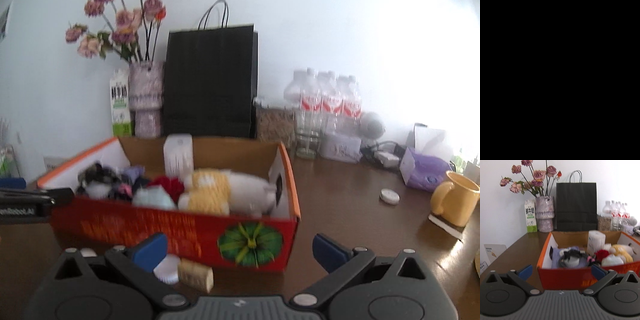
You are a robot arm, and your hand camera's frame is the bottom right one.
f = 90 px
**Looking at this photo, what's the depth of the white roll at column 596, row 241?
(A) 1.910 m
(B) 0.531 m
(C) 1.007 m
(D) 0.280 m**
D

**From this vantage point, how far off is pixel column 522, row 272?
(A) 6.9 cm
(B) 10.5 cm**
B

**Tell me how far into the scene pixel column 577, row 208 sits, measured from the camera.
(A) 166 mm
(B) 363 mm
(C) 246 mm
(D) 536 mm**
D

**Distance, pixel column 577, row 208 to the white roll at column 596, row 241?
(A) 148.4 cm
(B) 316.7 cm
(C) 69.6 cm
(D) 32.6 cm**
D

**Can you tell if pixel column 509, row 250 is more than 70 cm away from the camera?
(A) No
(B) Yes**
A

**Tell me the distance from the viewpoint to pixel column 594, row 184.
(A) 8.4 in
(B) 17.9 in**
B

